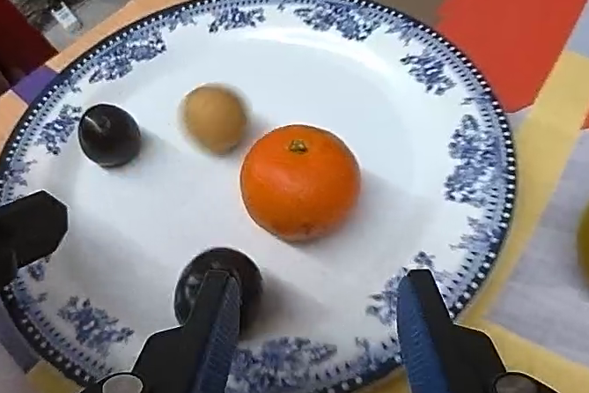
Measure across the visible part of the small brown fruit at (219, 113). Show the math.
Real size ≈ 2.5 cm
Opposite edges: (192, 137), (240, 97)
Size in pixels = √((240 - 192)² + (137 - 97)²) = 62 px
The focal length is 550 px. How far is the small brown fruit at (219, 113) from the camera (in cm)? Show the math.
Distance = focal length · real size / size in pixels = 550 · 2.5 / 62 = 22.2 cm
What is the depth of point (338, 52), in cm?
25.7
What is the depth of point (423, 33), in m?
0.251
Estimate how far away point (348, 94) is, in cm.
23.9
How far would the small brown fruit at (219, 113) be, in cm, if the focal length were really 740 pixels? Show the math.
Distance = focal length · real size / size in pixels = 740 · 2.5 / 62 = 29.8 cm
